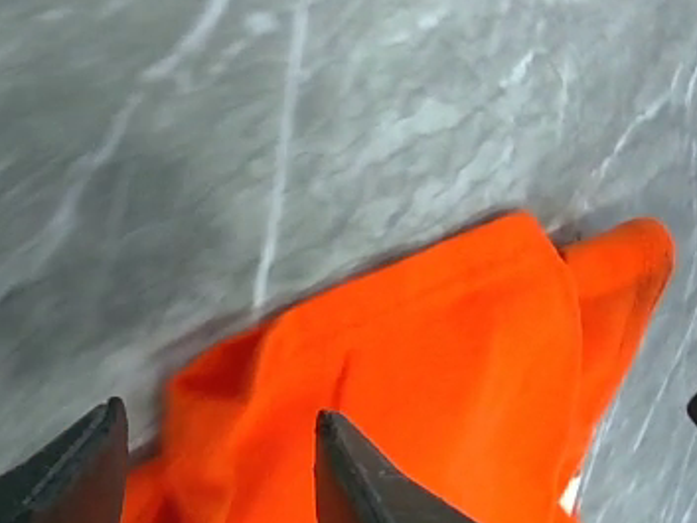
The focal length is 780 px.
Pixel (50, 320) appears at a camera distance of 6.4 in.
The vector from pixel (591, 22) to pixel (36, 152) has a length of 7.9 in.
The z-distance from the camera to pixel (26, 74) is 5.8 in.
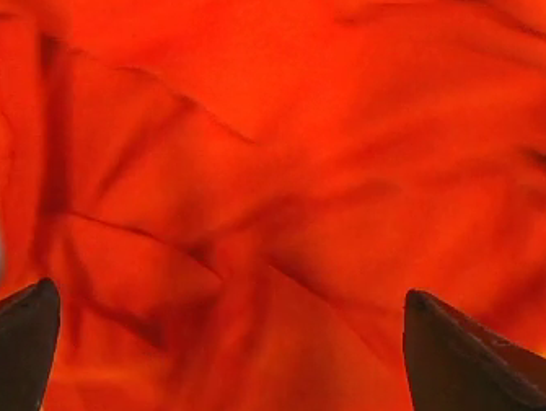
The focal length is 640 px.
Pixel (414, 273) appears at a camera distance of 9.5 in.
The vector from pixel (129, 220) to pixel (414, 273) has a length of 4.3 in.
The z-distance from the camera to pixel (479, 82) is 9.0 in.
